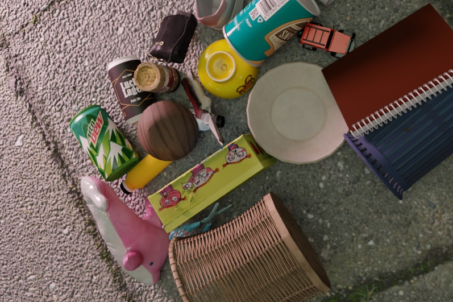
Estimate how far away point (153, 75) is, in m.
0.983
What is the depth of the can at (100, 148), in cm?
105.8
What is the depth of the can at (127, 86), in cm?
104.6
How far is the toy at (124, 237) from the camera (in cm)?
101.4
